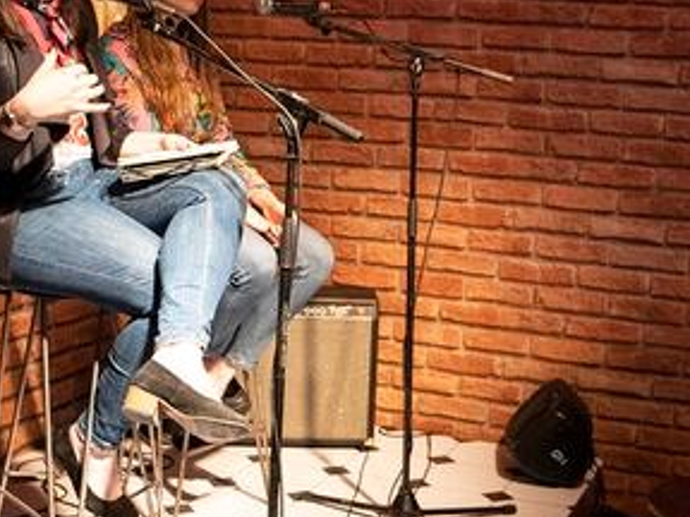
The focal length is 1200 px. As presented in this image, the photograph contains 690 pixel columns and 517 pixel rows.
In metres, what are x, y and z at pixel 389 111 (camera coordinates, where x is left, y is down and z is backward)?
(-0.18, -0.58, -4.72)

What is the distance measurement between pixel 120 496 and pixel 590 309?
79.4 inches

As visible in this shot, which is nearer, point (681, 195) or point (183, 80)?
point (183, 80)

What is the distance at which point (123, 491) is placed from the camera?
327 centimetres

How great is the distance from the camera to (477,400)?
4.75 meters

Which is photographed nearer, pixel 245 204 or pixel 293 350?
pixel 245 204

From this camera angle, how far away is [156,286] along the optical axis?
2873mm

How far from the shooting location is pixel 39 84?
2.43 meters

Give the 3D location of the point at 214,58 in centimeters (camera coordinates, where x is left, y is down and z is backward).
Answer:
(27, -42, -253)

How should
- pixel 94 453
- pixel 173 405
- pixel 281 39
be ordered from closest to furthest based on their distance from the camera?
pixel 173 405, pixel 94 453, pixel 281 39

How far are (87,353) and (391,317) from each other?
120 centimetres

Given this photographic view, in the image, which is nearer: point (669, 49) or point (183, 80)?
point (183, 80)

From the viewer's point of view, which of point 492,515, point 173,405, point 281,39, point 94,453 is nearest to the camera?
point 173,405

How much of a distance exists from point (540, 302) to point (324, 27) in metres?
2.01

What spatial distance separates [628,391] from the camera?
4.46 m

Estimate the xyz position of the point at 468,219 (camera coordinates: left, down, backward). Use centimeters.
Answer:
(-48, -15, -465)

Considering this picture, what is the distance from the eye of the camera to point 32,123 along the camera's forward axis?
2.49m

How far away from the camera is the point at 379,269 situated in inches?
191

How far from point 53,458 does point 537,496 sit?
1.75m

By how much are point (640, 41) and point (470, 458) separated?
5.57 ft

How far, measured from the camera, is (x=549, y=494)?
13.8ft

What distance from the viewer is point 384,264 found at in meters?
4.83

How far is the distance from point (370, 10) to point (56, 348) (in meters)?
1.75
